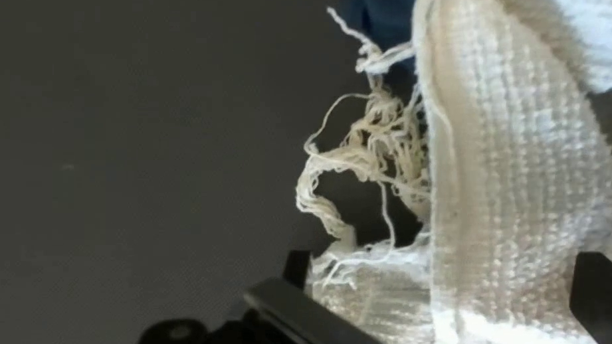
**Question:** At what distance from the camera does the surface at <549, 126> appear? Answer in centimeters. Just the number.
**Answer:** 12.8

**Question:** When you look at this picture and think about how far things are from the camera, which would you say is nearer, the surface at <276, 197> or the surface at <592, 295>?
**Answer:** surface at <592, 295>

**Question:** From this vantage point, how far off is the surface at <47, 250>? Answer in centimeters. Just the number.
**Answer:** 25.5

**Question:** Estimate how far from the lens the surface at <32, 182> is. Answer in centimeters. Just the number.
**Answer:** 24.6

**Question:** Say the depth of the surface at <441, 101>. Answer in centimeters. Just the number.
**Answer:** 13.3

